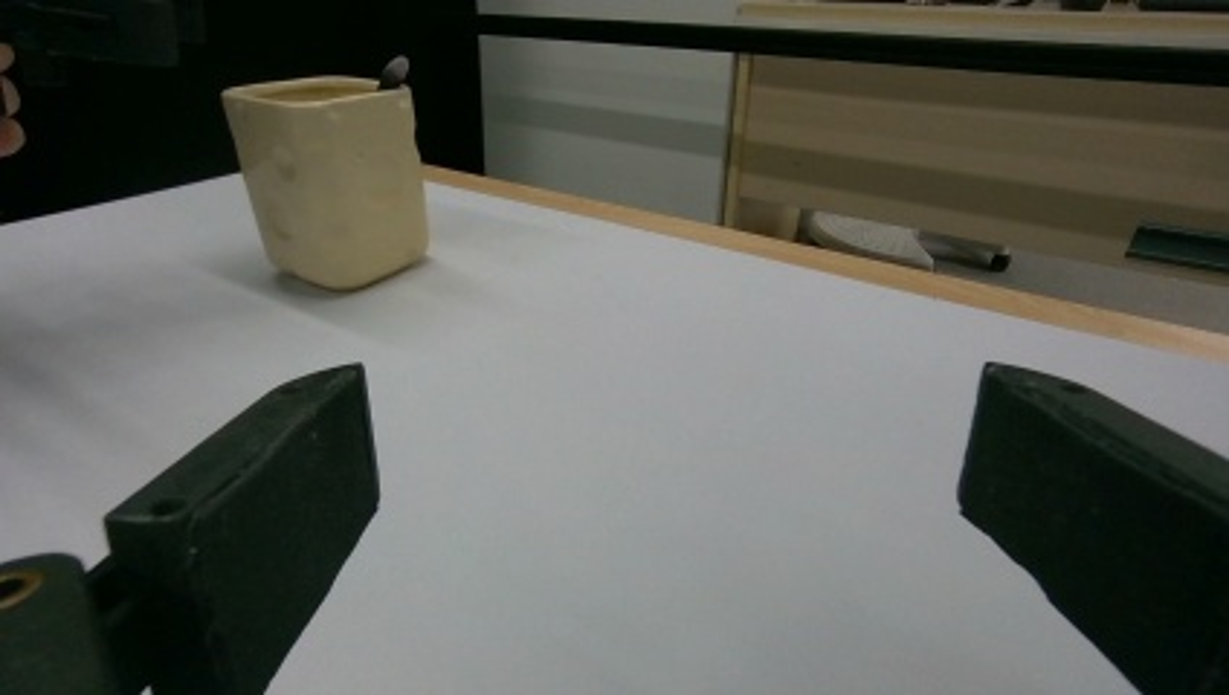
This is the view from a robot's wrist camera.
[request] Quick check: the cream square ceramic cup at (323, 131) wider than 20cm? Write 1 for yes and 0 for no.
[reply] 0
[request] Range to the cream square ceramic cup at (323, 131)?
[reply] 326mm
